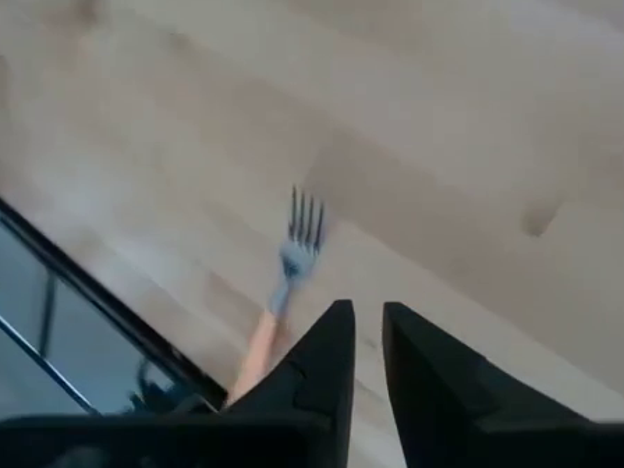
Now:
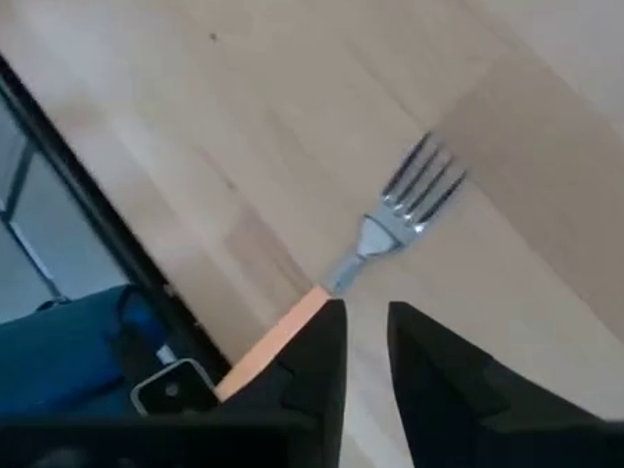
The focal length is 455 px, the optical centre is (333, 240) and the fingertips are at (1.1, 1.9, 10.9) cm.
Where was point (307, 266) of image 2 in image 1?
[257, 301]
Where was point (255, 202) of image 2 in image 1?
[214, 268]
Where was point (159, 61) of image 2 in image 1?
[129, 188]
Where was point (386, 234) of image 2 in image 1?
[298, 263]
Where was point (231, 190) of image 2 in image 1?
[197, 265]
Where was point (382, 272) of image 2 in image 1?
[303, 289]
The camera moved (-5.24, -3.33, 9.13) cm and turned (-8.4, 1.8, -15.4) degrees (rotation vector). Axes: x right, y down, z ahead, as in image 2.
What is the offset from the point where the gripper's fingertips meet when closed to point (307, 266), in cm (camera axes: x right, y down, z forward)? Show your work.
Match in image 1: (257, 301)
Lens distortion: small
With the camera's turn undone = (257, 301) rotated by (8.4, -1.8, 15.4) degrees = (238, 211)
Shift in x = 238 - 307 = -69 px
Pixels from centre = 238 - 333 = -95 px
Depth = (focal length × move right - pixels from centre × move ahead) / shift = (455 × (-5.24) - (-95) × 9.13) / (-69) = (-2384.2 - (-867.35)) / (-69) = -1516.85 / (-69) = 22.0 cm
Right of the camera = (x - centre x) × depth / focal length = (307 - 333) × 22.0 / 455 = -1.3 cm
Down from the camera = (y - centre y) × depth / focal length = (266 - 240) × 22.0 / 455 = 1.3 cm
Offset = (right, down, depth) - fingertips = (-1.3, 1.3, 22.0) - (1.1, 1.9, 10.9) = (-2.4, -0.6, 11.1) cm
Would the fingertips close on that exact spot? no
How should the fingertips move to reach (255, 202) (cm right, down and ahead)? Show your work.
Match in image 1: (214, 268)
Lens distortion: small
With the camera's turn undone = (214, 268) rotated by (8.4, -1.8, 15.4) degrees = (204, 167)
Shift in x = 204 - 255 = -51 px
Pixels from centre = 204 - 333 = -129 px
Depth = (focal length × move right - pixels from centre × move ahead) / shift = (455 × (-5.24) - (-129) × 9.13) / (-51) = (-2384.2 - (-1177.77)) / (-51) = -1206.43 / (-51) = 23.7 cm
Right of the camera = (x - centre x) × depth / focal length = (255 - 333) × 23.7 / 455 = -4.1 cm
Down from the camera = (y - centre y) × depth / focal length = (202 - 240) × 23.7 / 455 = -2.0 cm
Offset = (right, down, depth) - fingertips = (-4.1, -2.0, 23.7) - (1.1, 1.9, 10.9) = (-5.2, -3.9, 12.8) cm
Would the fingertips close on that exact spot? no
